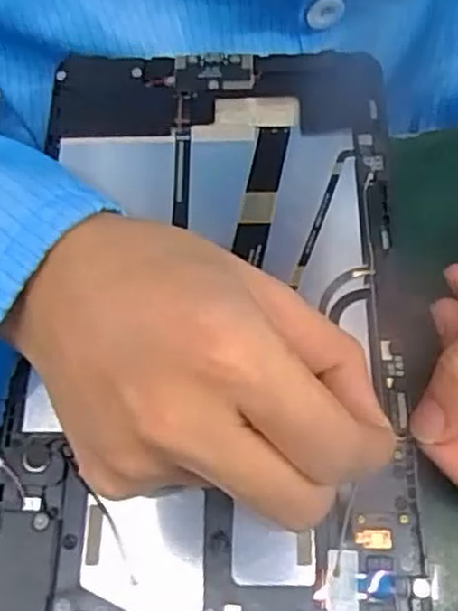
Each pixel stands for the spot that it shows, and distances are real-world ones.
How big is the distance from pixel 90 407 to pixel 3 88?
0.209m

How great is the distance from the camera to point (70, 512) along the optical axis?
255 mm

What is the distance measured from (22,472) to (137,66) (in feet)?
0.608

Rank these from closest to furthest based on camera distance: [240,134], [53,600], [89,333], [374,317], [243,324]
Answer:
1. [243,324]
2. [89,333]
3. [53,600]
4. [374,317]
5. [240,134]

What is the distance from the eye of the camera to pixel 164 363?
194 millimetres

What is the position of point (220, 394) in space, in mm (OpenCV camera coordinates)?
(-2, 24, 194)

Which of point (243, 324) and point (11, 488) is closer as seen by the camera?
point (243, 324)

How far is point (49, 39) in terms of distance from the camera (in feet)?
1.045

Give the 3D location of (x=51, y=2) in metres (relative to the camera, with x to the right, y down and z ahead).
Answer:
(-0.082, -0.139, 0.310)

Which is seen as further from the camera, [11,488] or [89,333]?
[11,488]

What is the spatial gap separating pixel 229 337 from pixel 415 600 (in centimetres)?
11.6

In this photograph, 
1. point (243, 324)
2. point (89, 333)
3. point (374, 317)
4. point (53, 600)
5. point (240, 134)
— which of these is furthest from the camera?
point (240, 134)

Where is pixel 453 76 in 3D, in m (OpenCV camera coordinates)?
(0.119, -0.122, 0.357)

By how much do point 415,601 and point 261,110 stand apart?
0.675 feet

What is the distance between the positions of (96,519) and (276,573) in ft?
0.218

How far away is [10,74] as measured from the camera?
1.154 feet

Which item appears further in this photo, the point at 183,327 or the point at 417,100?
the point at 417,100

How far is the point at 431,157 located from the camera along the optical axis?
328 millimetres

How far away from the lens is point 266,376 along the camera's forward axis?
0.629 feet

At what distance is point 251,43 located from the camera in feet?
1.185

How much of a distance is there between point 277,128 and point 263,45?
0.265ft

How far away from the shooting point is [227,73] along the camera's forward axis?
1.037 feet

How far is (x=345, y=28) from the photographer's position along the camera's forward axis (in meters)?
0.358
